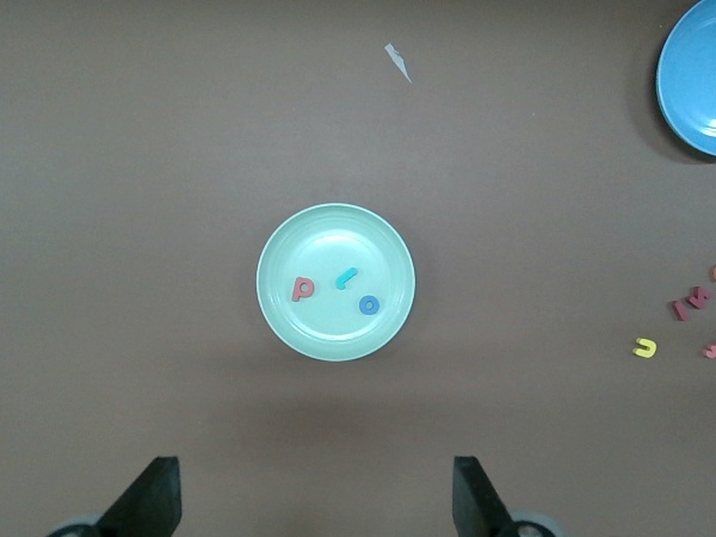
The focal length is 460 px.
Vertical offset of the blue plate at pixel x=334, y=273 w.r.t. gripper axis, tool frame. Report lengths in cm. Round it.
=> up: 5 cm
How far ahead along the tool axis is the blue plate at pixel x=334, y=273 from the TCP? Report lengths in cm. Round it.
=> roughly 44 cm
